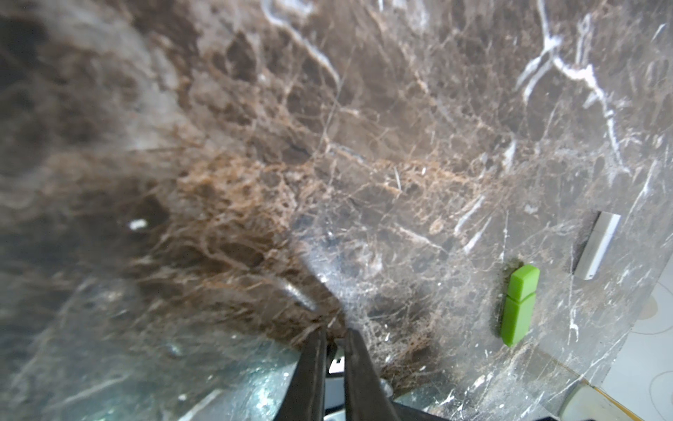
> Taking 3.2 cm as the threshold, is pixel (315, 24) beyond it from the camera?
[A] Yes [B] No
A
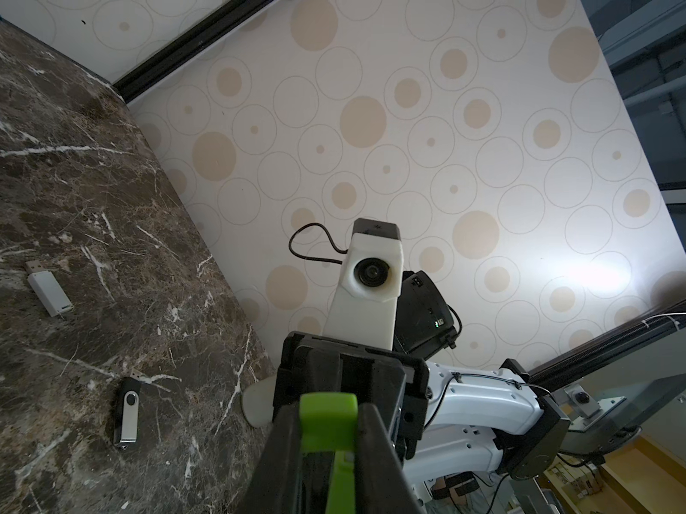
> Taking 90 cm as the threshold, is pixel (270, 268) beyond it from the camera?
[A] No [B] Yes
A
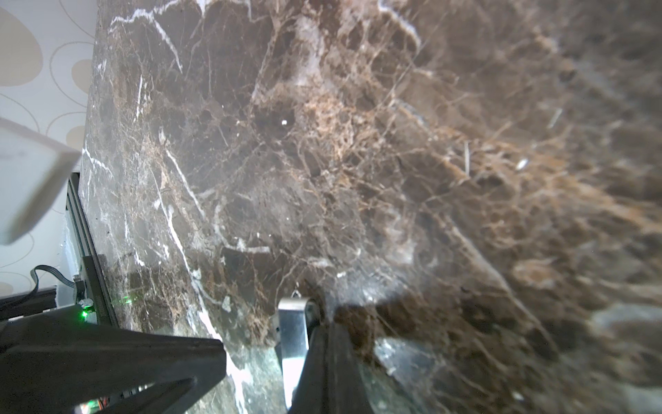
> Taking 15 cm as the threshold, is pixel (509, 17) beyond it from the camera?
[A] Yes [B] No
B
